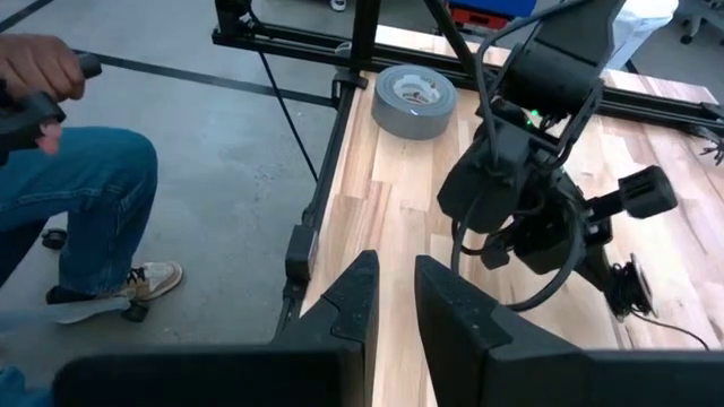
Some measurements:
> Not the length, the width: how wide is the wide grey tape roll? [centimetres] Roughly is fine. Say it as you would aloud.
thirteen centimetres
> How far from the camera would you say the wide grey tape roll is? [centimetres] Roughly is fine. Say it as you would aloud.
sixty centimetres
